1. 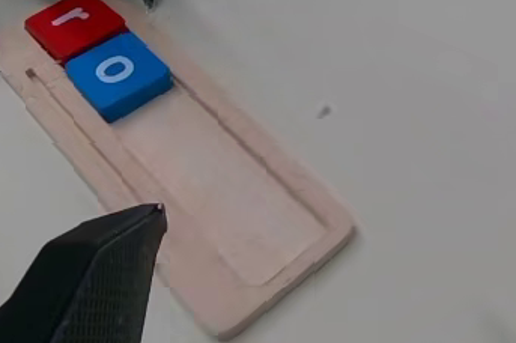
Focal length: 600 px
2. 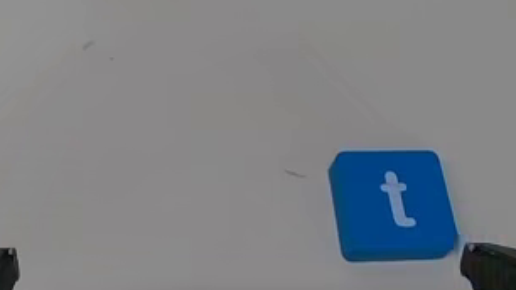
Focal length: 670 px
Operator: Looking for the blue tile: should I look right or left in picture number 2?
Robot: right
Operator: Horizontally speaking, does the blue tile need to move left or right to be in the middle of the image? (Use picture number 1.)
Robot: right
